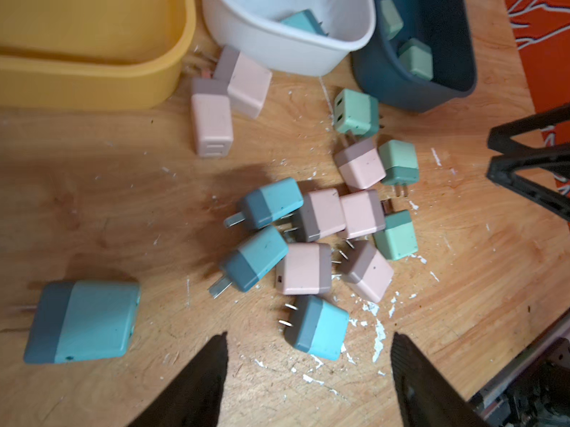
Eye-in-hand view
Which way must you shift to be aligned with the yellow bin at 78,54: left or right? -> Left
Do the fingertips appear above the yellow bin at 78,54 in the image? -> No
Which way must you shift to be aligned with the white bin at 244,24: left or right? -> Left
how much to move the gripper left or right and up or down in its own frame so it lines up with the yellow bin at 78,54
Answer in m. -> Left by 0.169 meters, then up by 0.103 meters
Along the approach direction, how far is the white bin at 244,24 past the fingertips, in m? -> Roughly 0.162 meters
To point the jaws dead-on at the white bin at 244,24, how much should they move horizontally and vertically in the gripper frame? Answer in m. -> Left by 0.048 meters, then up by 0.122 meters
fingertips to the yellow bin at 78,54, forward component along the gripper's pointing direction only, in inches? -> Roughly 5.7 inches
